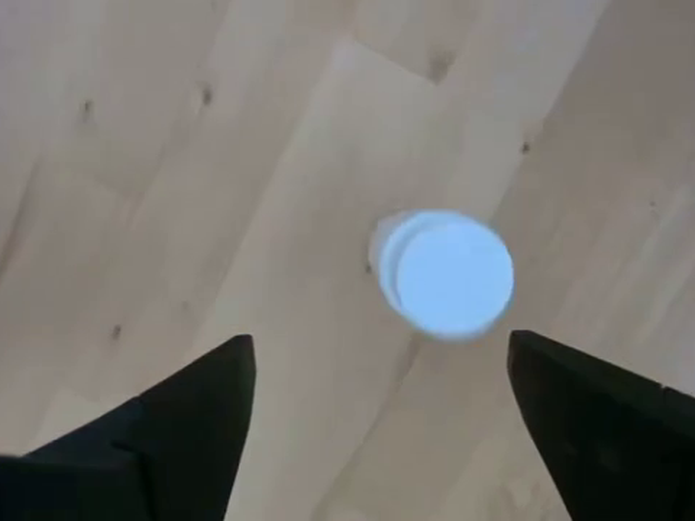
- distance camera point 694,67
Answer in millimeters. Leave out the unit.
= 202
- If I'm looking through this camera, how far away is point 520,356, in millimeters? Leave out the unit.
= 101
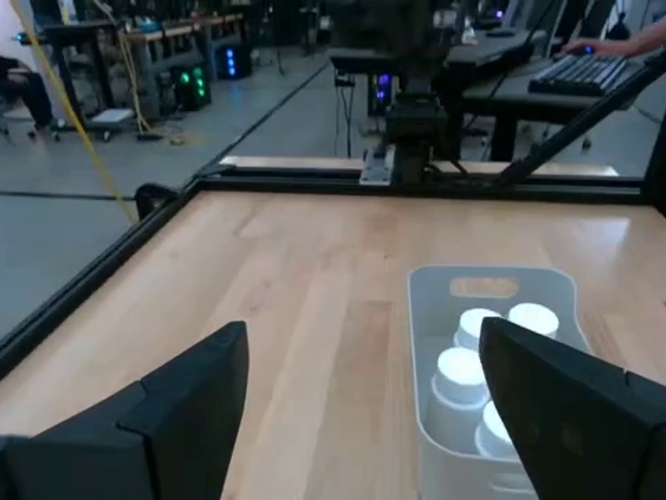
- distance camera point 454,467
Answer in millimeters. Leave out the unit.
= 242
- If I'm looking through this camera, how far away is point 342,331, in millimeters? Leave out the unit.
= 451
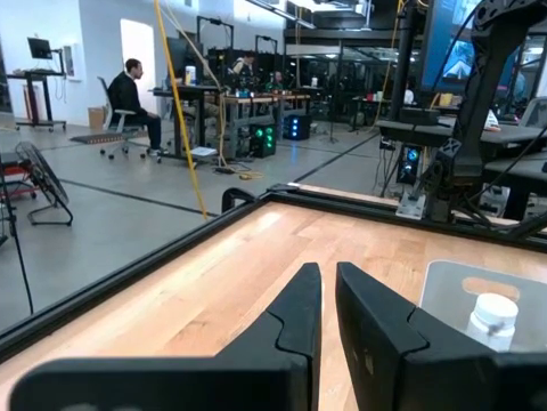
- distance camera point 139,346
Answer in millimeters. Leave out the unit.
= 373
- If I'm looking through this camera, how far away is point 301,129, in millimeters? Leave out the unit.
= 5147
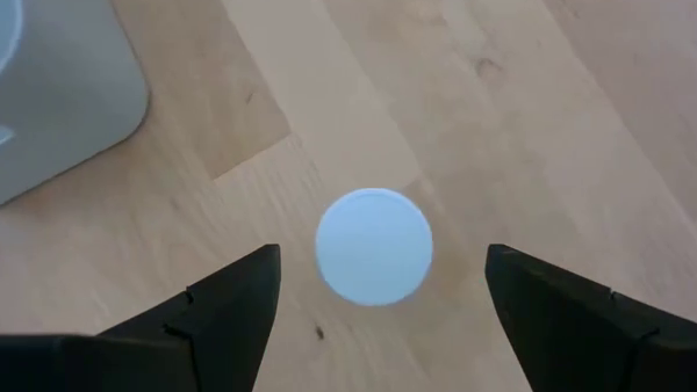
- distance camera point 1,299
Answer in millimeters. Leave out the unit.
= 191
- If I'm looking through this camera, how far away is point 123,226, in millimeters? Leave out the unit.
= 189
